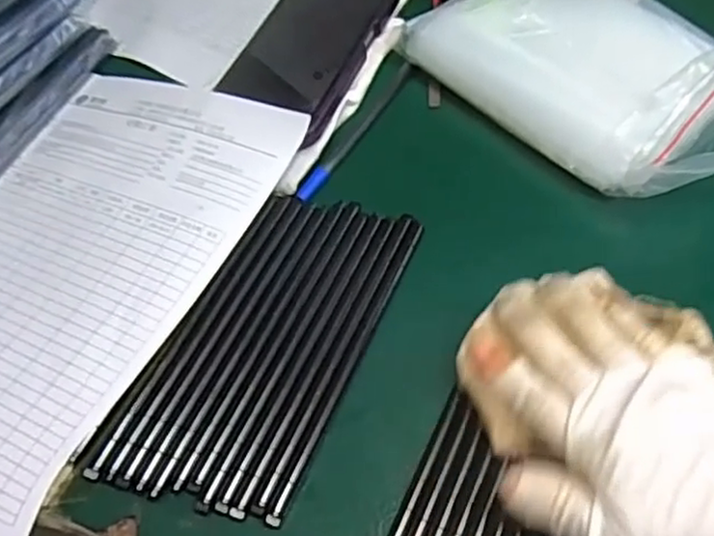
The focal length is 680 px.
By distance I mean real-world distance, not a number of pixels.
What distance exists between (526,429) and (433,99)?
24.4cm

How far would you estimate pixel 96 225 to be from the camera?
1.387 feet

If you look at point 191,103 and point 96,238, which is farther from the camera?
point 191,103

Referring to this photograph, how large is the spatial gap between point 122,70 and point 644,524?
0.462 metres

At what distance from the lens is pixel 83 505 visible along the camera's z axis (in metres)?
0.322

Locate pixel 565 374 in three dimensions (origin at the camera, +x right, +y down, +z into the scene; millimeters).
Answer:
(90, 46, 280)

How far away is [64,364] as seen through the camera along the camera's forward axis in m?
0.367

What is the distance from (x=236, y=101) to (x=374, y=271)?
0.154 meters

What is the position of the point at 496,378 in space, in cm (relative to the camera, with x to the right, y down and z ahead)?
(6.2, 4.8, 29.1)

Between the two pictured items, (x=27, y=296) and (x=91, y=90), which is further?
(x=91, y=90)

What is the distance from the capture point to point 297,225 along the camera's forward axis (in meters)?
0.396

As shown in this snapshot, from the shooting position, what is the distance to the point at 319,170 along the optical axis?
41.6 cm

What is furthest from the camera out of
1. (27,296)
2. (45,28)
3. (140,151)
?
(45,28)

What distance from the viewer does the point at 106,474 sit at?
0.325 meters

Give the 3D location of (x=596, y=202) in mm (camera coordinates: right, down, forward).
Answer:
(140, -38, 384)

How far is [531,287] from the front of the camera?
32.6cm

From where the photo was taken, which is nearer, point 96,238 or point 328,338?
point 328,338

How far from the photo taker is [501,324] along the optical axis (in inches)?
12.12

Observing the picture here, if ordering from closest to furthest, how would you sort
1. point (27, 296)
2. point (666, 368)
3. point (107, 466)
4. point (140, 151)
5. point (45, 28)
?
point (666, 368) < point (107, 466) < point (27, 296) < point (140, 151) < point (45, 28)

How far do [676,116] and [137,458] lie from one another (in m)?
0.313

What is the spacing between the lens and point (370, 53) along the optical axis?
18.39 inches

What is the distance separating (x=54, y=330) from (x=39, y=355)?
1.5 cm

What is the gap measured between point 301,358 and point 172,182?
145 millimetres
